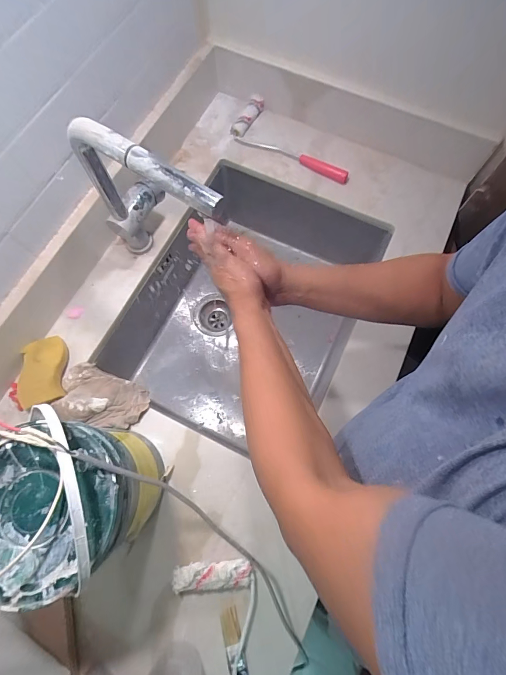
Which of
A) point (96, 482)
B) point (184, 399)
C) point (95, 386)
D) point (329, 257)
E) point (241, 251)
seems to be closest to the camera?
point (96, 482)

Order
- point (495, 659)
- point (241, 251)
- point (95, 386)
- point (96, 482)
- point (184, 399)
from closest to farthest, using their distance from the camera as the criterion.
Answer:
point (495, 659) < point (96, 482) < point (241, 251) < point (95, 386) < point (184, 399)

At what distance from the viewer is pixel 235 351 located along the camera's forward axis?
33.32 inches

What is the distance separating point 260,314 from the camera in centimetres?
40.5

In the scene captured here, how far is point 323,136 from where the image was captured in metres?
0.747

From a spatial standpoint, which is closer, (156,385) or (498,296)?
(498,296)

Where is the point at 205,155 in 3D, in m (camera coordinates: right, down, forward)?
(-0.107, -0.414, 0.760)

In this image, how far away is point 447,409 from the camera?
286mm

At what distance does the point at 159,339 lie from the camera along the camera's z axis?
840 millimetres

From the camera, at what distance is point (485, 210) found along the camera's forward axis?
0.657m

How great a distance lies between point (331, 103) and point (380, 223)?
0.276 meters

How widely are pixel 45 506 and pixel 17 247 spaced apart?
1.268ft

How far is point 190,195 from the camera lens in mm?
367

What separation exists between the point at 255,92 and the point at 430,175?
43.6cm

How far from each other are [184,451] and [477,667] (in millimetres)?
482

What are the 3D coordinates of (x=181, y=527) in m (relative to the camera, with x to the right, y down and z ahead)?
(-0.113, 0.299, 0.527)

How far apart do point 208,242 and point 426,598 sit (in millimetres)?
402

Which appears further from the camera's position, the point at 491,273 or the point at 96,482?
the point at 96,482

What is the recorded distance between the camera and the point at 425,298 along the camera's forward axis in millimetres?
436

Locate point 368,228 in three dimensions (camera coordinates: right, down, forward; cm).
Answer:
(25.7, -24.3, 74.4)

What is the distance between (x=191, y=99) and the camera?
27.20 inches

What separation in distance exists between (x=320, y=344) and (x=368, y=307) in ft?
1.305

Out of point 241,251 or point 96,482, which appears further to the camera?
point 241,251
